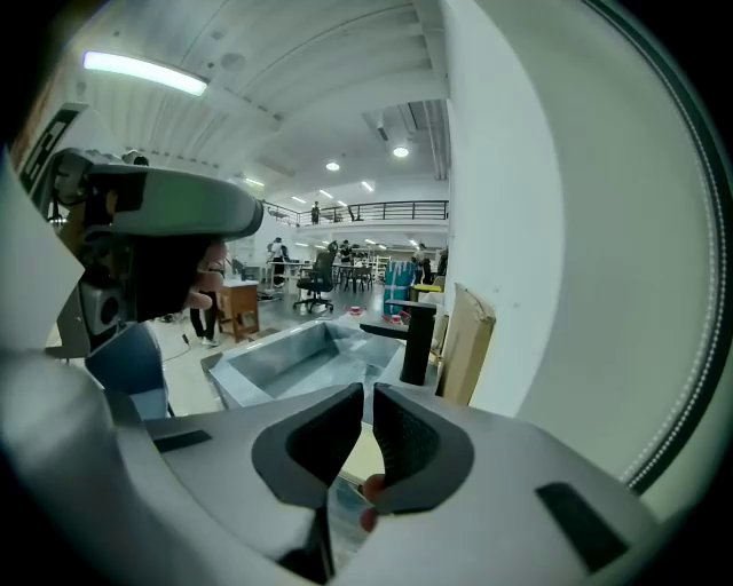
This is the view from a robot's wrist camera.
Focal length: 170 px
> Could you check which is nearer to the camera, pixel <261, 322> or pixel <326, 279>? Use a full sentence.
In the comparison between pixel <261, 322> and pixel <326, 279>, the closer to the camera is pixel <261, 322>.
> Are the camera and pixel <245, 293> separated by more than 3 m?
no
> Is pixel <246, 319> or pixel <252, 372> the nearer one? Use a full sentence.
Of pixel <246, 319> and pixel <252, 372>, the camera is closer to pixel <252, 372>.
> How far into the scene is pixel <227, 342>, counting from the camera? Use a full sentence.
From the viewpoint of this photo, pixel <227, 342> is 1.78 m away.
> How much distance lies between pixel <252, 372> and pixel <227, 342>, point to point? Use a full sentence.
As the crow flies, pixel <252, 372> to pixel <227, 342> is 2.00 m.
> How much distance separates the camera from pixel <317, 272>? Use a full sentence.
In camera coordinates, pixel <317, 272> has a depth of 2.74 m.
